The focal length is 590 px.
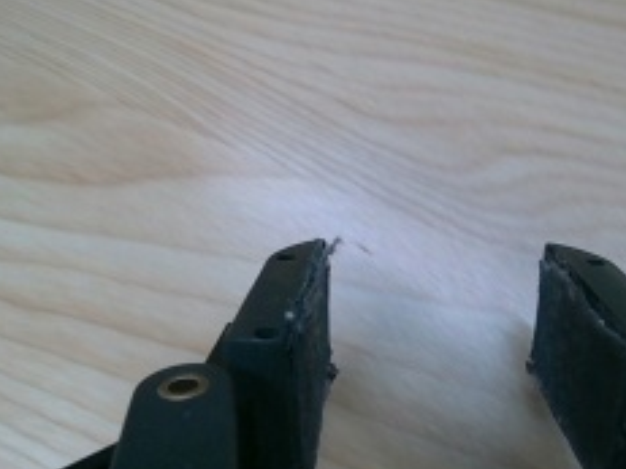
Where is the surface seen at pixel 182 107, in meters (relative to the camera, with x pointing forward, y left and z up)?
(0.151, 0.031, 0.031)

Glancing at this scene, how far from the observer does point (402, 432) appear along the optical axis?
0.105 meters

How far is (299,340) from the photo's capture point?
7.7 cm

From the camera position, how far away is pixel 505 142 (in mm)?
131

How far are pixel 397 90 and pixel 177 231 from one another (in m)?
0.061

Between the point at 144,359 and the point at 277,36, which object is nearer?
the point at 144,359

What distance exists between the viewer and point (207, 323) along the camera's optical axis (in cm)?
12.2

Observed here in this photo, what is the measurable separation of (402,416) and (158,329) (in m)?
0.053

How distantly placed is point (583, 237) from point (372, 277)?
0.045 meters

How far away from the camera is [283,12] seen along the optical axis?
0.161 m

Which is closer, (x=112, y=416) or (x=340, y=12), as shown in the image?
(x=112, y=416)

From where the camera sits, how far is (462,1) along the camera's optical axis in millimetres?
153

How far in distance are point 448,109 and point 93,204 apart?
84 mm

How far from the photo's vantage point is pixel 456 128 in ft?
0.441

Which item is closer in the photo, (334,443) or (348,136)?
(334,443)

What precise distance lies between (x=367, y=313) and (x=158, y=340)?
43 millimetres

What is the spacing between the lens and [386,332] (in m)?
0.115

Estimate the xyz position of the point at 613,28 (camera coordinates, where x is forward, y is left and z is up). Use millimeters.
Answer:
(141, -75, 51)

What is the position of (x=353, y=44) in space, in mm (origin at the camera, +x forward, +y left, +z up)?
(151, -11, 48)

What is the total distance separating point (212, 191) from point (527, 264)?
0.071 metres

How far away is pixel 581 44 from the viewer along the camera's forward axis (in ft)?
0.459

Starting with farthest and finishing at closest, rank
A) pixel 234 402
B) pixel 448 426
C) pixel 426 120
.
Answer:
pixel 426 120
pixel 448 426
pixel 234 402

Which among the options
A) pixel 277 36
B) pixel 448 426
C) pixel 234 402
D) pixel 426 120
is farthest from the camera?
pixel 277 36
